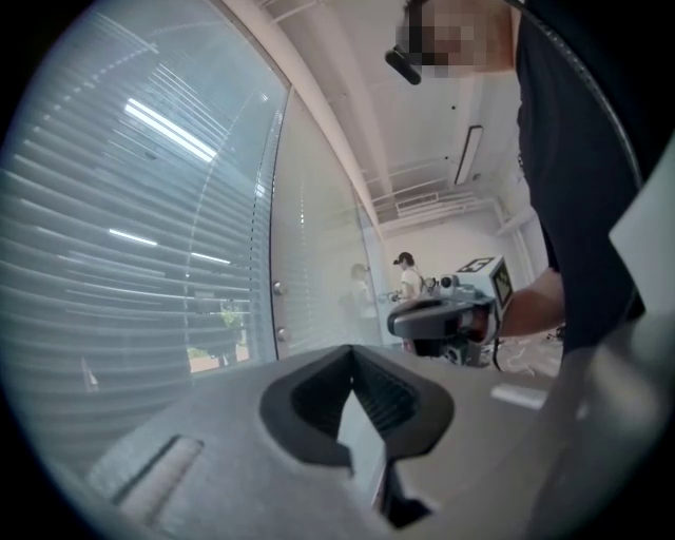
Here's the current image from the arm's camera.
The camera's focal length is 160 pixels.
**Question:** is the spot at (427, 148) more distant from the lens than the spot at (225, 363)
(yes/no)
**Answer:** Yes.

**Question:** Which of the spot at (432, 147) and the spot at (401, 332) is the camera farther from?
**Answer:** The spot at (432, 147).

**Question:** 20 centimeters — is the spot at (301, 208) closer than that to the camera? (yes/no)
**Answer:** No.

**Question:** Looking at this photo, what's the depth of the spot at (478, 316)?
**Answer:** 14.9 centimeters.

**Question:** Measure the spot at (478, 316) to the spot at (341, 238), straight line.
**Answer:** 71.3 centimeters.

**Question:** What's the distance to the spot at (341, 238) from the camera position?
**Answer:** 81.3 centimeters.

